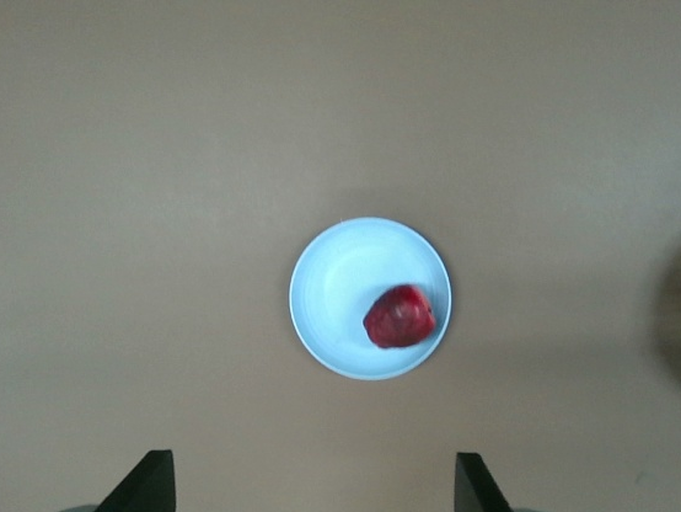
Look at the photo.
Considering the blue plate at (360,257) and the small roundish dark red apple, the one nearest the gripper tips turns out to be the small roundish dark red apple.
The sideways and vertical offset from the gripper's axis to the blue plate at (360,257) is 3.0 cm right and 7.7 cm up.
